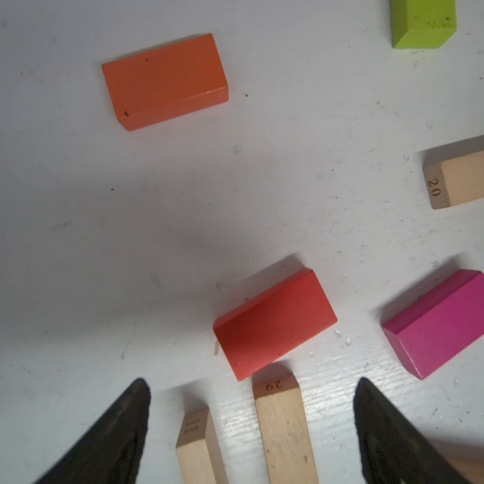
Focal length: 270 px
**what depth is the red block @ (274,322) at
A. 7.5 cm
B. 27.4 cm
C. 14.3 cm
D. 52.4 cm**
C. 14.3 cm

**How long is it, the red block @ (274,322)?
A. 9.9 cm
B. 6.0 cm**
B. 6.0 cm

